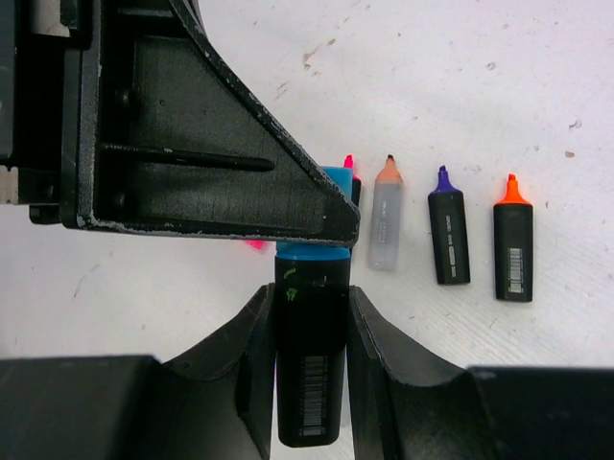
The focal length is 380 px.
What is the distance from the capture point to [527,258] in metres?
0.27

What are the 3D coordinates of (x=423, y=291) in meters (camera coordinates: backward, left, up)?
(-0.296, -0.085, -0.044)

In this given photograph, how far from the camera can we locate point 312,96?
0.38 metres

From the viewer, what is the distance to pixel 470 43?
353 mm

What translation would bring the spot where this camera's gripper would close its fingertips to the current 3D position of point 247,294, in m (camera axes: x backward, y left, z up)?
(-0.186, 0.059, -0.034)

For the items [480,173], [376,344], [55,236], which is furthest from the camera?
[55,236]

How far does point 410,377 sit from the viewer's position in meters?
0.07

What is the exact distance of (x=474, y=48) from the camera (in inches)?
13.79

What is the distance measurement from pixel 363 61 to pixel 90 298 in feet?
1.21

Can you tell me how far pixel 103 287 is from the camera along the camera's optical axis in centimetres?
38.2

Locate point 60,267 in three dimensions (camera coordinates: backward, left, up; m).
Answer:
(-0.405, 0.276, -0.035)

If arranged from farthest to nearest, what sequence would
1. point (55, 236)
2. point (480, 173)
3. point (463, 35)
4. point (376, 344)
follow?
point (55, 236)
point (463, 35)
point (480, 173)
point (376, 344)

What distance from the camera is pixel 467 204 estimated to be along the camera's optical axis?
307 millimetres

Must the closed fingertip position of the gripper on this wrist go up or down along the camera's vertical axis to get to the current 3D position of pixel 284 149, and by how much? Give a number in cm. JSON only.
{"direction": "up", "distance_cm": 4.4}

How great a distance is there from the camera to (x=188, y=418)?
4.5 centimetres

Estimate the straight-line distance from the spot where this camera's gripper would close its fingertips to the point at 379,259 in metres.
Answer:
0.16

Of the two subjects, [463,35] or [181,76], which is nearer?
[181,76]

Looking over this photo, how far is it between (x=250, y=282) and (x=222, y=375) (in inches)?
10.81

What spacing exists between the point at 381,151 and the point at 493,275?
0.469 ft

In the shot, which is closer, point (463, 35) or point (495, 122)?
point (495, 122)

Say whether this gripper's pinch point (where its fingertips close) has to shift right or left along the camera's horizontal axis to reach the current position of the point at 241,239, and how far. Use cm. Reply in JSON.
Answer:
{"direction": "left", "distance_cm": 2.1}

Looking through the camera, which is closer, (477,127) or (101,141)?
(101,141)

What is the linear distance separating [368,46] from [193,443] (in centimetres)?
40.9

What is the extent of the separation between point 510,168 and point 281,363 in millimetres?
264

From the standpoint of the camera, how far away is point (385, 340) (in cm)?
9.3

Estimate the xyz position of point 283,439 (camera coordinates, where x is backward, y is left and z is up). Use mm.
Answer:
(-142, 12, -77)

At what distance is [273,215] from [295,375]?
59mm
